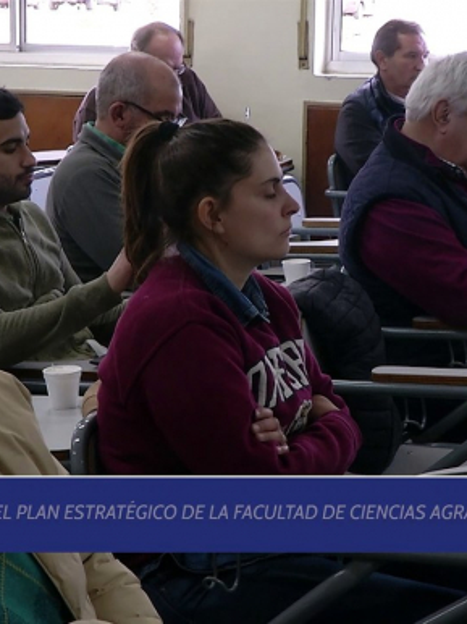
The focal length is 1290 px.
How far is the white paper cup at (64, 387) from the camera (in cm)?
250.0
